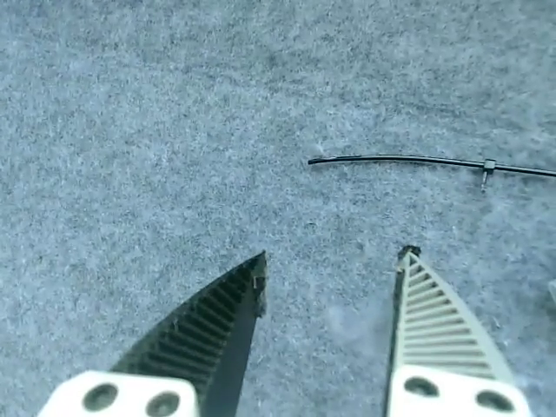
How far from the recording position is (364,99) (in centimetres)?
18.2

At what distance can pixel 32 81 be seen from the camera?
0.27m

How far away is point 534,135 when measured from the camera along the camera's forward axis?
0.15 meters

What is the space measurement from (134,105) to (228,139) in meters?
0.07

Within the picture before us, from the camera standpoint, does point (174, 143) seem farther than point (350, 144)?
Yes

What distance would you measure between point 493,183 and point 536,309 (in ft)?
0.16

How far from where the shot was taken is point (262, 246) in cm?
19.1

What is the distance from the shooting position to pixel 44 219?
0.806 ft

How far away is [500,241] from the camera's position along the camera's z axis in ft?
0.51

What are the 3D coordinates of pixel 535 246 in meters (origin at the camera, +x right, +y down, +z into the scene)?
(0.099, 0.014, 0.150)

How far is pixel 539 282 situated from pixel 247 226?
12.4 centimetres

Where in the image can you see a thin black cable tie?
(417,159)

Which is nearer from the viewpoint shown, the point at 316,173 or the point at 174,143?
the point at 316,173

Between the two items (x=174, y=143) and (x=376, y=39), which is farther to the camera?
(x=174, y=143)

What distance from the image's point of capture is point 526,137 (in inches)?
6.14

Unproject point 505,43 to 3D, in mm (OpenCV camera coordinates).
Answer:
(95, -68, 164)

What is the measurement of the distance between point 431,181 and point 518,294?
0.178 feet

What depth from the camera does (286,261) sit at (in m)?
0.18
